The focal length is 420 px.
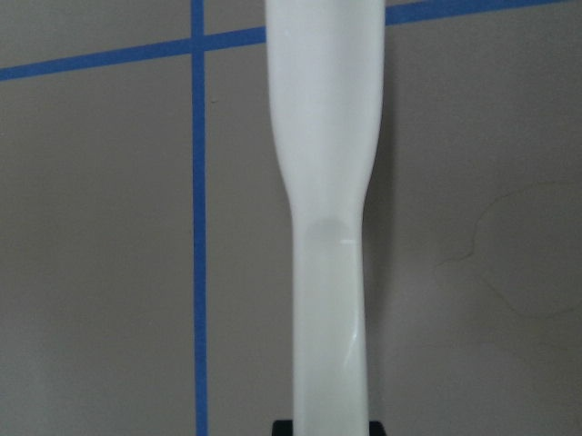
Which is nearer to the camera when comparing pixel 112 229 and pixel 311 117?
pixel 311 117

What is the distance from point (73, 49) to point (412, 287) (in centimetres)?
29.5

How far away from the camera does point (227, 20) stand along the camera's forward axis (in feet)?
0.874

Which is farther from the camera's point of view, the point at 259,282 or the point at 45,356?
the point at 45,356

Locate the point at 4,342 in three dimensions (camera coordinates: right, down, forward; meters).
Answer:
(-0.256, 0.113, 0.372)

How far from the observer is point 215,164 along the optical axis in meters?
0.279

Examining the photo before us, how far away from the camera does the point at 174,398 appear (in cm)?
30.7

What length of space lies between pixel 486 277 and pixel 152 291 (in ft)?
0.731

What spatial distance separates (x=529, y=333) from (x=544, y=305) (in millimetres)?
17

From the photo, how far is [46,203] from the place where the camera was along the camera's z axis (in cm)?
33.8

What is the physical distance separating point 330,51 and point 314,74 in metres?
0.012

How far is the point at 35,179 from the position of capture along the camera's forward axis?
1.117ft

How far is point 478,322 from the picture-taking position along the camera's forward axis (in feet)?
0.749

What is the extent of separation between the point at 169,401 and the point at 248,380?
0.232 ft

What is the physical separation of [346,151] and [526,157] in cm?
10.2

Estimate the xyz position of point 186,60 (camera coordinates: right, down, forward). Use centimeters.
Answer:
(-7.0, -10.4, 28.0)

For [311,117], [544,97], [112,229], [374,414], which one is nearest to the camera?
[311,117]

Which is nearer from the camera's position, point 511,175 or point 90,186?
point 511,175

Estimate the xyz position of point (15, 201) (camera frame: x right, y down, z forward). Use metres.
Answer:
(-0.231, -0.013, 0.351)

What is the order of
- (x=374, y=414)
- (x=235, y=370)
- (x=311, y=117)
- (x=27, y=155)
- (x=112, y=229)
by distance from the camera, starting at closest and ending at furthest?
1. (x=311, y=117)
2. (x=374, y=414)
3. (x=235, y=370)
4. (x=112, y=229)
5. (x=27, y=155)

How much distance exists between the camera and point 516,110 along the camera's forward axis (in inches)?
8.37

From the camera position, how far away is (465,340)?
23.2cm

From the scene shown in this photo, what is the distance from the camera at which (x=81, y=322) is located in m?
0.335
